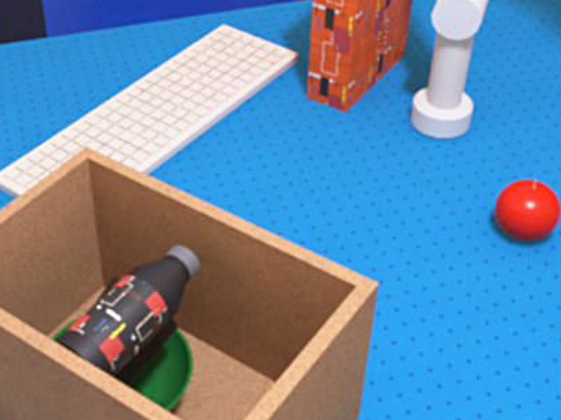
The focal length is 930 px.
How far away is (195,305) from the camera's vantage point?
2.818ft

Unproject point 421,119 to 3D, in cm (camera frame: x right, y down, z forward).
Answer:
(16.9, -11.0, 113.9)

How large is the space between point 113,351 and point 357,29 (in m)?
0.570

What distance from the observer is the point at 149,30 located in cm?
132.0

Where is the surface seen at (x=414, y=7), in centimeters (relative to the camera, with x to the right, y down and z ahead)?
(19.6, -29.9, 138.8)

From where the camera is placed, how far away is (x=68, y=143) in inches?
42.82

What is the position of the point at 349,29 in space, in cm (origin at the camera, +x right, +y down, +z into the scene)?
(8.1, -21.4, 110.6)

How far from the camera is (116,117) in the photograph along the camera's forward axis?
44.50 inches

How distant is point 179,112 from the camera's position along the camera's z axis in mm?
1143

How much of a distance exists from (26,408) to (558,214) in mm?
573

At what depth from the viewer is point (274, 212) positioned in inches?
40.72

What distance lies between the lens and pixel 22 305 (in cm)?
82.7

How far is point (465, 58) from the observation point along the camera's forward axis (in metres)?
1.090

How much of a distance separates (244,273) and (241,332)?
0.252 ft

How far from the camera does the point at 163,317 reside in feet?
2.405
